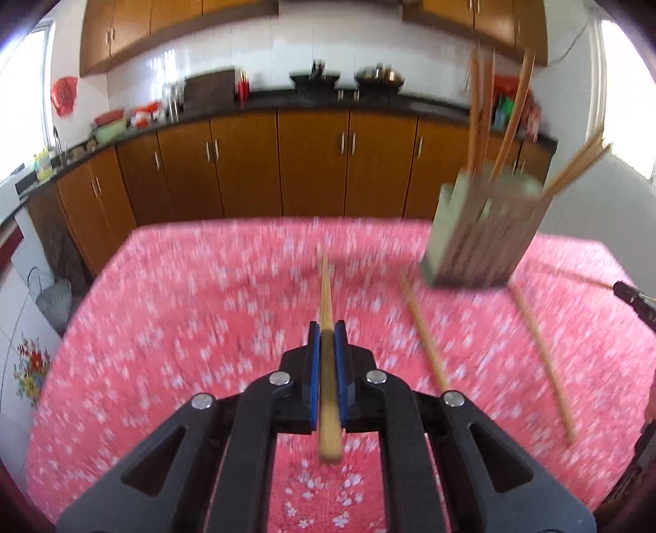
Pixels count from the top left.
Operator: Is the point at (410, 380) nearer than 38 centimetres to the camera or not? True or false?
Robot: True.
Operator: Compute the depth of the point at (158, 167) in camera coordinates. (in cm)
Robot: It's roughly 120.0 centimetres from the lens.
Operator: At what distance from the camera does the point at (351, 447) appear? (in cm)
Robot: It's roughly 15.0 centimetres from the lens.
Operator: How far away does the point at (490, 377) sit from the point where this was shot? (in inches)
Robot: Somewhere near 7.3 inches.
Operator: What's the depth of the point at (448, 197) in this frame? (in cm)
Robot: I'd estimate 22.0 centimetres.
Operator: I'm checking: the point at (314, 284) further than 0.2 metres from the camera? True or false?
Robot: True.
